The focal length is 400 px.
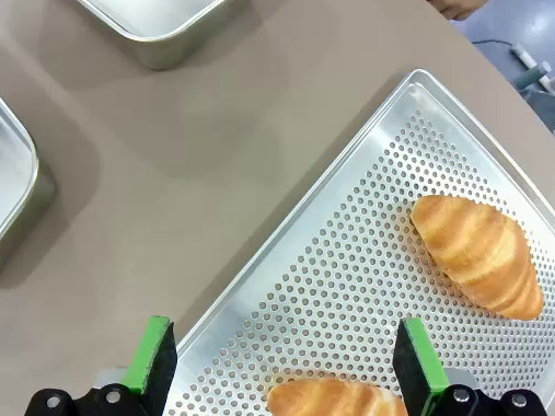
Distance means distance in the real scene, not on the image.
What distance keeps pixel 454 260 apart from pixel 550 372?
0.189 meters

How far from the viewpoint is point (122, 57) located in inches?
10.51

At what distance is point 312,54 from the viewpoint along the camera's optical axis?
0.964 feet

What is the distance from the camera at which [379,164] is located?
0.946 ft

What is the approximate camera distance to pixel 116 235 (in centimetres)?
25.0

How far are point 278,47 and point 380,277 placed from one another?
19.0cm

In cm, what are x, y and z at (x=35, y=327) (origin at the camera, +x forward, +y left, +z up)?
(23.0, 16.7, -8.3)

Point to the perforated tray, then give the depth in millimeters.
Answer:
(322,262), 270 millimeters

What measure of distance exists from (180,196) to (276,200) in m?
0.066

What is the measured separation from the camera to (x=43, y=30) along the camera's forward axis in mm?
258

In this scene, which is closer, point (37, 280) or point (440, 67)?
point (37, 280)

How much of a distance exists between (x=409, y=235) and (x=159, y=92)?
0.212 m

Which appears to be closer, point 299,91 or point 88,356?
point 88,356

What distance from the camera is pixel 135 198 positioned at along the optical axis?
25.5cm

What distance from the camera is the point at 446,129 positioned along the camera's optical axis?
0.306 m

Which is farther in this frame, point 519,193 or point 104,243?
point 519,193

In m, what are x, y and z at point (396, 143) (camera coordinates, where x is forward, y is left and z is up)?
(0.294, -0.092, 0.049)

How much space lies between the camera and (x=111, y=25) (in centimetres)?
21.4
